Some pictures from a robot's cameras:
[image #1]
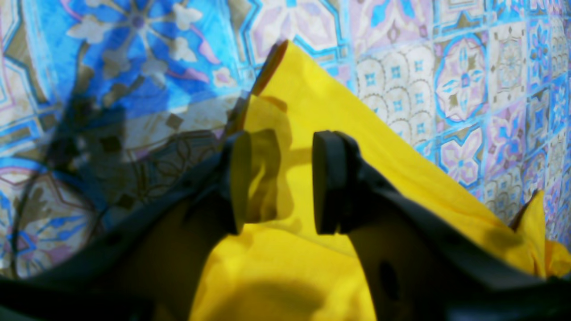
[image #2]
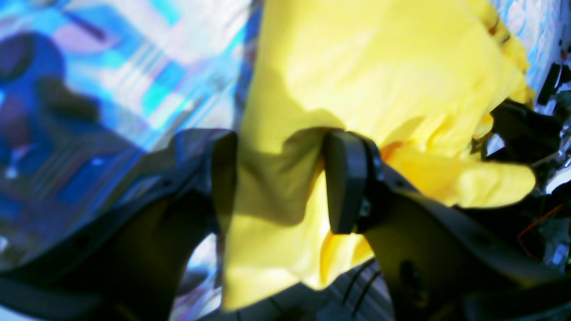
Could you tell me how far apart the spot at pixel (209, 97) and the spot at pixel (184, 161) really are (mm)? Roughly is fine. 28 mm
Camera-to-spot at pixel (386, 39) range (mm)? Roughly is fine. 137 mm
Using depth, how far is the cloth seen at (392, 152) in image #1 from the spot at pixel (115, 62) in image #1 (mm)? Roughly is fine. 190 mm
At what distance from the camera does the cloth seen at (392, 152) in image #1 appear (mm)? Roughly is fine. 192 mm
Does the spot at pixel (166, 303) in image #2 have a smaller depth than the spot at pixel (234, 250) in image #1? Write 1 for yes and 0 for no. 1
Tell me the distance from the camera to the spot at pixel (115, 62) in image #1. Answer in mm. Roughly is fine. 125 mm
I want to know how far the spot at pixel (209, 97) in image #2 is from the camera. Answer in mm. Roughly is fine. 97 mm
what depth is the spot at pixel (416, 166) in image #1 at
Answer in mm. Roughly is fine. 206 mm
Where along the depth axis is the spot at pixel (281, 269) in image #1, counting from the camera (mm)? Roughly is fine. 168 mm
